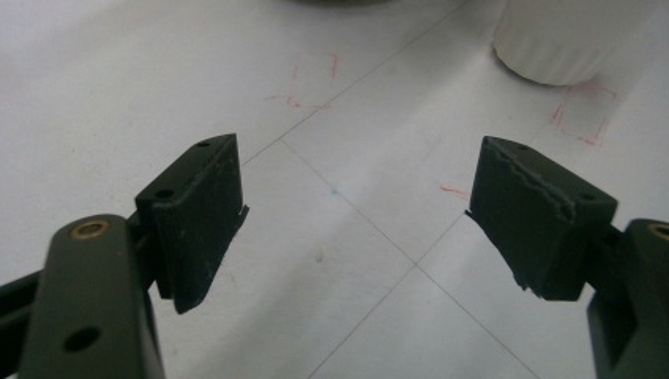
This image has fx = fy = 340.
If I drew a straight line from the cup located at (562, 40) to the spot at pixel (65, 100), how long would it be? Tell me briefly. That's roughly 26.6 cm.
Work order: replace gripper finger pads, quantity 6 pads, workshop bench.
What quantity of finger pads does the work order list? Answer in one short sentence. The work order lists 6 pads.
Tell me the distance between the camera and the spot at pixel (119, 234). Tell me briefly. Roughly 7.1 cm from the viewpoint.
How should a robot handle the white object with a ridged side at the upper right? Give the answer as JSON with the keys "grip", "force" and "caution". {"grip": "close the jaws on opposite sides", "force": "gentle", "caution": "keep it upright in case it holds something"}
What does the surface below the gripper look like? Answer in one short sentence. It is a flat, whitish surface with thin dark lines and some red marks drawn on it.
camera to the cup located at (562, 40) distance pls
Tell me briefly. 16.7 cm, roughly.
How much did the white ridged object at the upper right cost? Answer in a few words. Can't tell from the photo.
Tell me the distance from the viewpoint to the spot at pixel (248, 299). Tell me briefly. Roughly 14.1 cm.
